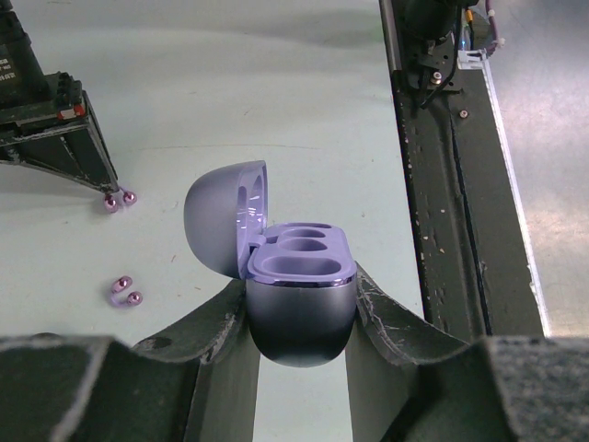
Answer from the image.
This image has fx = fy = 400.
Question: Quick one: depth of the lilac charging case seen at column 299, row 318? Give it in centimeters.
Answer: 8.9 centimeters or so.

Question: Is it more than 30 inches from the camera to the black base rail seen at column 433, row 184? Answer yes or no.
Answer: No

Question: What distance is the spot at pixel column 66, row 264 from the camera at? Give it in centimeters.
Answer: That's 37.0 centimeters.

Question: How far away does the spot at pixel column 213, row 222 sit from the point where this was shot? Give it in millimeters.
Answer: Around 92 millimeters.

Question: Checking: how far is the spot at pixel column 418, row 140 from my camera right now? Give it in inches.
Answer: 17.7 inches.

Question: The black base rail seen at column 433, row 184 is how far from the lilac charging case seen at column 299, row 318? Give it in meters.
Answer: They're about 0.381 meters apart.

